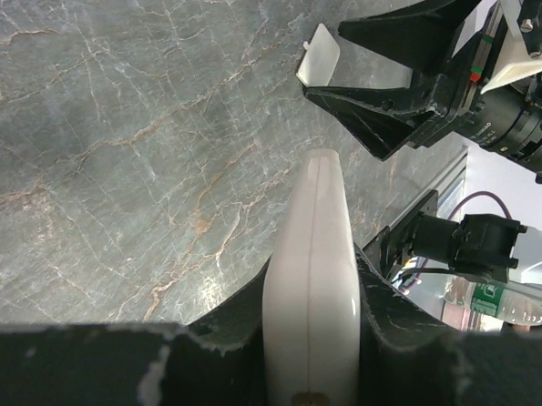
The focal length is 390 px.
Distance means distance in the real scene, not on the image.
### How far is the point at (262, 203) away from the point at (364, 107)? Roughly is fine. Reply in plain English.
The 3D distance between the point at (262, 203) and the point at (364, 107) comes to 101 mm.

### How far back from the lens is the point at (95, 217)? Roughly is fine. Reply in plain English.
The point at (95, 217) has a depth from the camera of 201 mm.

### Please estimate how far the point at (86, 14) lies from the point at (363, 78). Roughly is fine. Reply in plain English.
The direct distance between the point at (86, 14) and the point at (363, 78) works out to 258 mm.

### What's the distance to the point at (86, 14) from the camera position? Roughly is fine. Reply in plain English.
The point at (86, 14) appears at a camera distance of 177 mm.

